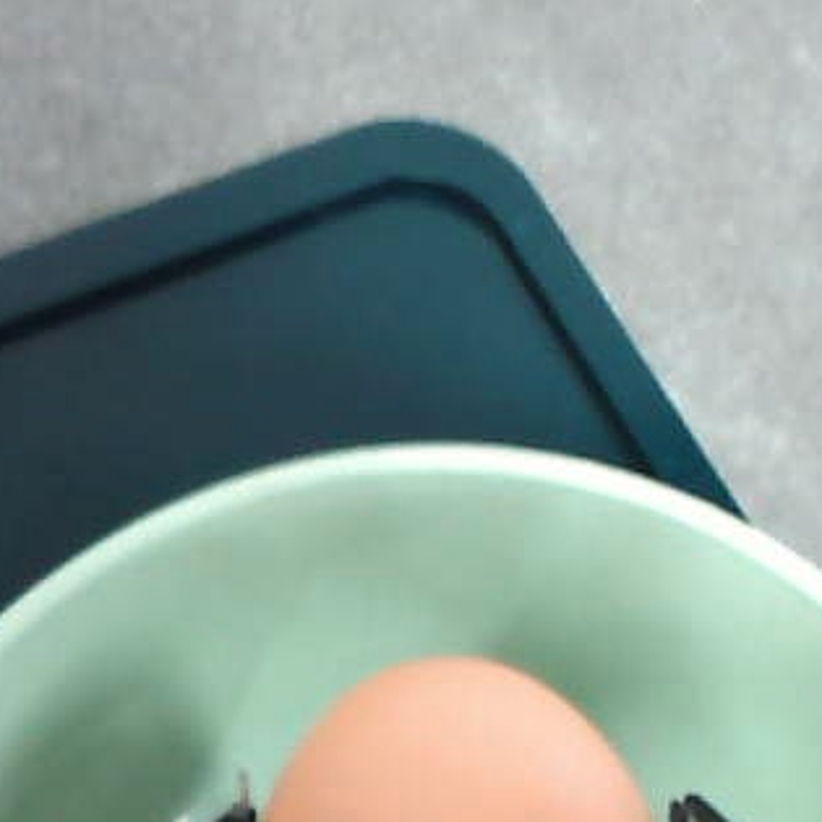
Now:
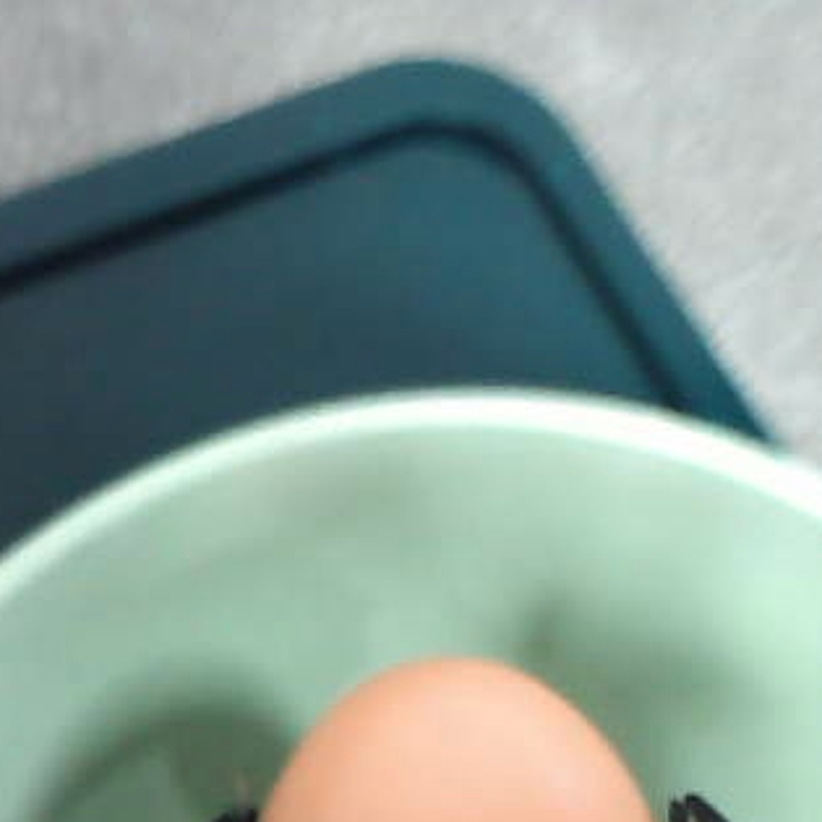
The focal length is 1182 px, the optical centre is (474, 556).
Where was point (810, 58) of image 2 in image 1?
[756, 116]
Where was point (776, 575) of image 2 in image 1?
[706, 611]
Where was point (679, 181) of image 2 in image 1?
[634, 233]
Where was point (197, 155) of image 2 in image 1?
[187, 213]
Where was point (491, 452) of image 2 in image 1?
[453, 504]
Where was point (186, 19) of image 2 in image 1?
[176, 82]
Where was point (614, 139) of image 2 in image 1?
[574, 194]
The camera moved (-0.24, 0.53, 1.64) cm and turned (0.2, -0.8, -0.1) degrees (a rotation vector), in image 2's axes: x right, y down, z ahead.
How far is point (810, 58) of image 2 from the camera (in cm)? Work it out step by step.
Match in image 1: (756, 116)
Lens distortion: small
Corrected for the turn = (756, 116) rotated by (-0.2, 0.8, 0.1) degrees = (774, 120)
Disparity in y = 120 - 58 = 62 px
Pixels from centre = 120 - 556 = -436 px
Depth = (focal length × move down - pixels from centre × move ahead) / disparity = (1182 × 0.53 - (-436) × 1.64) / 62 = (626.46 - (-715.04)) / 62 = 1341.5 / 62 = 21.6 cm
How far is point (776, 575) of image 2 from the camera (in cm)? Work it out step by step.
Match in image 1: (706, 611)
Lens distortion: small
Corrected for the turn = (706, 611) rotated by (-0.2, 0.8, 0.1) degrees = (723, 616)
Disparity in x = 723 - 776 = -53 px
Pixels from centre = 723 - 474 = 249 px
Depth = (focal length × move right - pixels from centre × move ahead) / disparity = (1182 × (-0.24) - 249 × 1.64) / (-53) = (-283.68 - 408.36) / (-53) = -692.04 / (-53) = 13.1 cm
